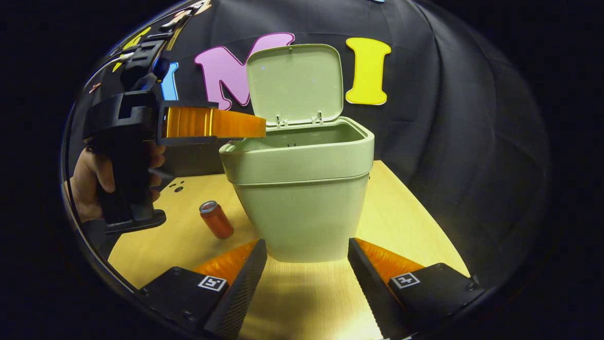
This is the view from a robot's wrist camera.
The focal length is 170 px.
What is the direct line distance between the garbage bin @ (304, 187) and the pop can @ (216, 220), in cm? roughly 30.4 cm
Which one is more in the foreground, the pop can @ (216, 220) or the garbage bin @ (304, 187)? the garbage bin
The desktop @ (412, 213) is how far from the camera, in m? roughly 0.370 m
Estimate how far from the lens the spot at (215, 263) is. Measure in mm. roughly 88 mm
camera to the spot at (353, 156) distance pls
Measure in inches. roughly 6.4 in
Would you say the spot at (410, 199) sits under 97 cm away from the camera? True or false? true
